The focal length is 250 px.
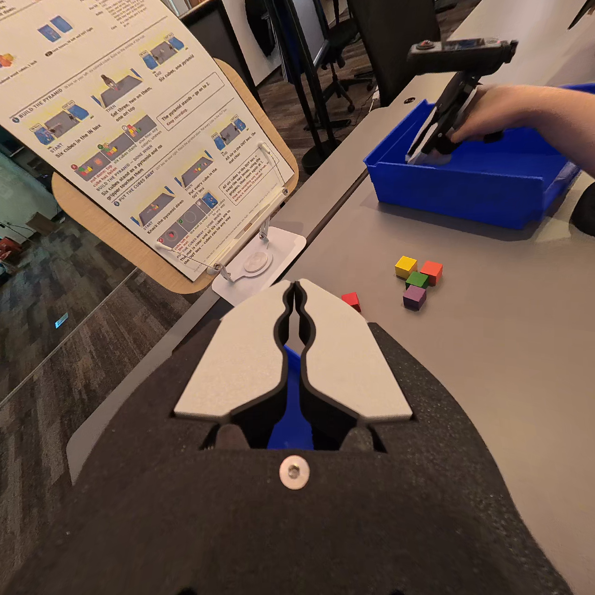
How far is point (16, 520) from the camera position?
138.6 centimetres

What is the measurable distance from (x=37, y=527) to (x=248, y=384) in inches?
85.34

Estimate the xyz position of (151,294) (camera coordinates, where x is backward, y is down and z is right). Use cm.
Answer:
(-212.8, -2.5, -124.5)

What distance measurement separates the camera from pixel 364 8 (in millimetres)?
920

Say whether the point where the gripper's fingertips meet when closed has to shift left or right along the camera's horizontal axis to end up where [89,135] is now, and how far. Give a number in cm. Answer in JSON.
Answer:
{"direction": "left", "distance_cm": 27.2}

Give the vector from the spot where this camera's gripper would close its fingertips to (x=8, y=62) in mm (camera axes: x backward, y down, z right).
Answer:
(-155, -274, -346)

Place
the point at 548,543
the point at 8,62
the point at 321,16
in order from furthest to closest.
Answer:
1. the point at 321,16
2. the point at 8,62
3. the point at 548,543

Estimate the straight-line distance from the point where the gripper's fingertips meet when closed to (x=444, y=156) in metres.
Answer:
0.446

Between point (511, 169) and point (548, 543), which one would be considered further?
point (511, 169)

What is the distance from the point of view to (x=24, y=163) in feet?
15.176

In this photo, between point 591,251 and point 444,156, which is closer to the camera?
point 591,251

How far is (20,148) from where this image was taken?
4.402 m

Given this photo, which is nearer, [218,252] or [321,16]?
[218,252]

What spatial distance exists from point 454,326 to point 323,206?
0.417 m

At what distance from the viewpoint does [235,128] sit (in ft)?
1.378

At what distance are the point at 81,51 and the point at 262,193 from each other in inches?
11.21

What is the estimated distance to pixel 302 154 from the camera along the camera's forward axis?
241.8 cm

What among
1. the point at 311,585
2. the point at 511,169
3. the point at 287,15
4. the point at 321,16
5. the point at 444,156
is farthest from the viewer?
the point at 287,15

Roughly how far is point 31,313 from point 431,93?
4.395 meters

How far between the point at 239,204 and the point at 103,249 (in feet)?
12.357

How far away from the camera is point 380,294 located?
428 millimetres

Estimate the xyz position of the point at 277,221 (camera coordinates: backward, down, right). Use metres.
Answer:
(-0.671, -0.204, -0.054)

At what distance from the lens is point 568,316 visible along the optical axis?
309 millimetres

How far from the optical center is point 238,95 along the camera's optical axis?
41.5 centimetres

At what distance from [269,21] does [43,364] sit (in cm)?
537.7

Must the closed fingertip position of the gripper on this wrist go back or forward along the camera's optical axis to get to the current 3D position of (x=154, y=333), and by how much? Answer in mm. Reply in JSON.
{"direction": "forward", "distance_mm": 1662}

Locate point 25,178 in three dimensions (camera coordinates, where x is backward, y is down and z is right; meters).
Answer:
(-4.758, -2.259, -5.189)
